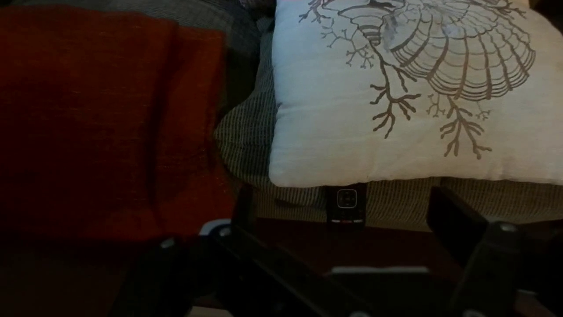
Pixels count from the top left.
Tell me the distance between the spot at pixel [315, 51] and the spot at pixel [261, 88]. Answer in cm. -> 15 centimetres
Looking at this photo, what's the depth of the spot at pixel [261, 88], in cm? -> 51 centimetres
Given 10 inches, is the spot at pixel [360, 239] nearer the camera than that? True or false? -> False
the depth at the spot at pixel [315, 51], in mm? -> 384 millimetres
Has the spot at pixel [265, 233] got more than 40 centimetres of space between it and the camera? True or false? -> True
